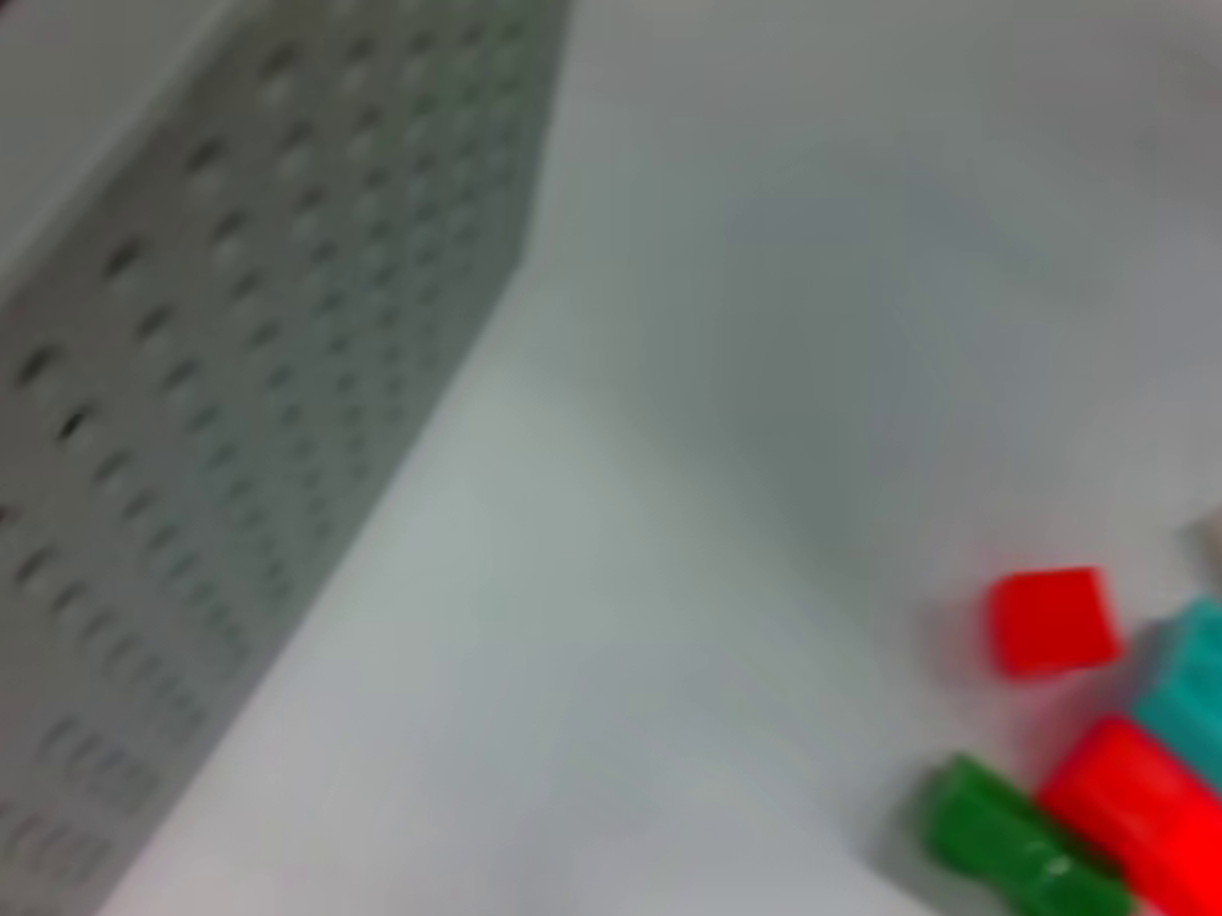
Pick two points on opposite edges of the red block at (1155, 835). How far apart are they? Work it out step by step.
Actual size ≈ 1.8 cm
Edges: (1124, 871), (1202, 784)
Size in the image = √((1202 − 1124)² + (871 − 784)²) = 117 px
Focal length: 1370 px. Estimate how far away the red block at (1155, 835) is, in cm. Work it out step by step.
Depth = focal length × actual size / size in the image = 1370 × 1.8 / 117 = 21.1 cm
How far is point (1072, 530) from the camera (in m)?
0.241
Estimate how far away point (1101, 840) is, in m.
0.214
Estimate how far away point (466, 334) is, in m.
0.226
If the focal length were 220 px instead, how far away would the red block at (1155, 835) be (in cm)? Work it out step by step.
Depth = focal length × actual size / size in the image = 220 × 1.8 / 117 = 3.4 cm
